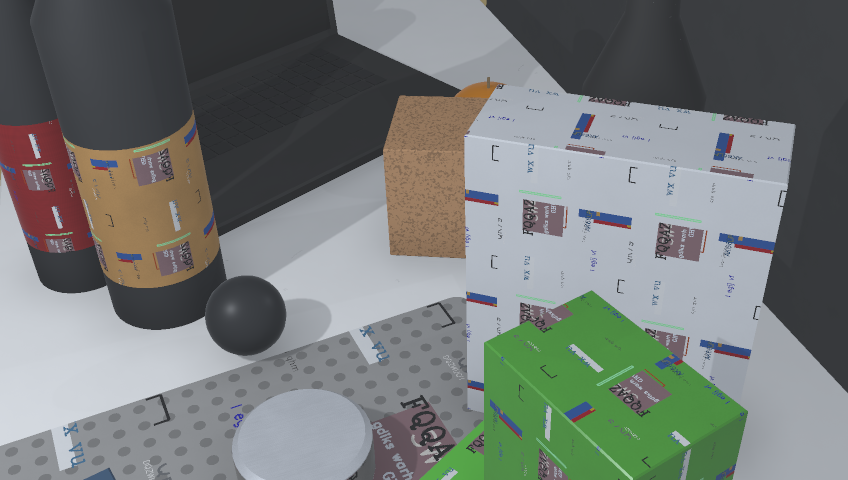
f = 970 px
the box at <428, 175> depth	73.6 cm
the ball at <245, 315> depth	66.1 cm
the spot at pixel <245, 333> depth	66.2 cm
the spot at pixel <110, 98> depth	61.0 cm
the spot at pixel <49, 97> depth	66.9 cm
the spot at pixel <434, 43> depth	110.6 cm
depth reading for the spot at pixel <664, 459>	40.0 cm
